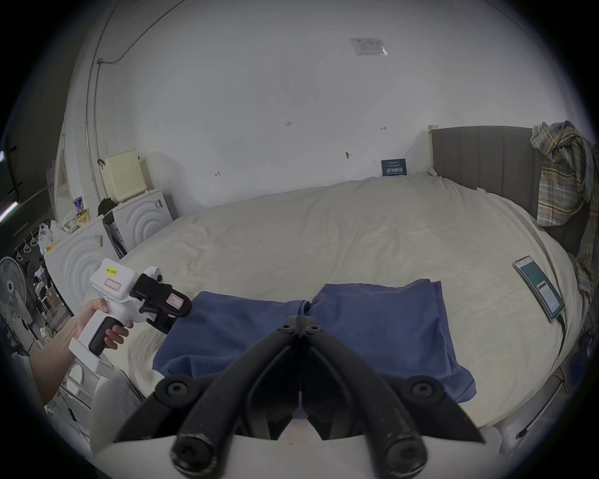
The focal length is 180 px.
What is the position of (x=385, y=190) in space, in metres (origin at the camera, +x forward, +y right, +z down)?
(0.714, 0.383, -0.222)

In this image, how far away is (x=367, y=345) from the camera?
0.511ft

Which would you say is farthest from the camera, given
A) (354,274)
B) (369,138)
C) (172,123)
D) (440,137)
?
(172,123)

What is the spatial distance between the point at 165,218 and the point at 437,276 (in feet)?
5.889

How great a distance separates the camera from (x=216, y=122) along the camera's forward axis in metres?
1.043

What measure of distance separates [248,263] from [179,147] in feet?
4.783

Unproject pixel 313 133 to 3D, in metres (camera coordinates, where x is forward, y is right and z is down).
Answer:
(1.008, 0.088, -0.684)

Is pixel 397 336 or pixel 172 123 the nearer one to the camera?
pixel 397 336

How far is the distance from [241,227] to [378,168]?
0.936 m

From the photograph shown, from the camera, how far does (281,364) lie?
6.6 cm

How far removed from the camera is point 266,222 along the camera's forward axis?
2.122 ft

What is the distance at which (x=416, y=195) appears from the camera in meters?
0.582

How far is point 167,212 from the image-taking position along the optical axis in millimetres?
1312

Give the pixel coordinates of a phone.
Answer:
[540,292]

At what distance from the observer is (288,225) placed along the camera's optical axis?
22.70 inches

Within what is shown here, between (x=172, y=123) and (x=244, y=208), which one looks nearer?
(x=244, y=208)

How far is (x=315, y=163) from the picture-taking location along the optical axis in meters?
1.098

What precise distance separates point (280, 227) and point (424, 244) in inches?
16.57
